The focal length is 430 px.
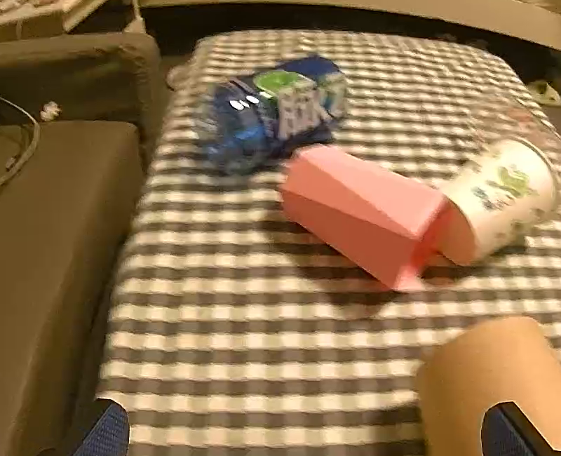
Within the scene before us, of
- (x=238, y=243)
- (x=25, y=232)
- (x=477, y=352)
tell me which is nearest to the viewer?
(x=477, y=352)

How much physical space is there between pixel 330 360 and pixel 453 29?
1.583 meters

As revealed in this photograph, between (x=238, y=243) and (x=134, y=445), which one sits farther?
(x=238, y=243)

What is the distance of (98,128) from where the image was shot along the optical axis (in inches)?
28.55

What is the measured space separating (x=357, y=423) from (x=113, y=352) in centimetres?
14.5

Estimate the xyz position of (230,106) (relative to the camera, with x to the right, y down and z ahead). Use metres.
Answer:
(-0.035, -0.084, 0.289)

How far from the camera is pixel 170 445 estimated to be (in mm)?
197

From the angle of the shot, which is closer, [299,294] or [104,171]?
[299,294]

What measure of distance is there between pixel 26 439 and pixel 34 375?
8.0cm

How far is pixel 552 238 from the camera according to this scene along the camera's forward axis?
11.46 inches

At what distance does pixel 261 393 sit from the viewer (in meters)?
0.218

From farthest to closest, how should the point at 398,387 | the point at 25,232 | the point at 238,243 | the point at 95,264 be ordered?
the point at 95,264 > the point at 25,232 > the point at 238,243 > the point at 398,387

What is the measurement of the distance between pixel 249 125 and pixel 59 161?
52.2 cm

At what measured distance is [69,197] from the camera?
24.26 inches

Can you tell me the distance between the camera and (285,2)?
126.9 cm

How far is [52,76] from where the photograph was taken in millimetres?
707

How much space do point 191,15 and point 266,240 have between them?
5.062ft

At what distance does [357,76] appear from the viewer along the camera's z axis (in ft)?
1.413

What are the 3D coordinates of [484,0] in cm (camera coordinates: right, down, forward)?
(63.9, -76.1, 114.7)

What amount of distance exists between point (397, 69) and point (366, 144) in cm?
15.4

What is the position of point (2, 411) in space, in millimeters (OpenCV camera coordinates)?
(-333, 202, 398)

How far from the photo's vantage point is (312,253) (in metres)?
0.279

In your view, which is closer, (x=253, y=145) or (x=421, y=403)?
(x=421, y=403)
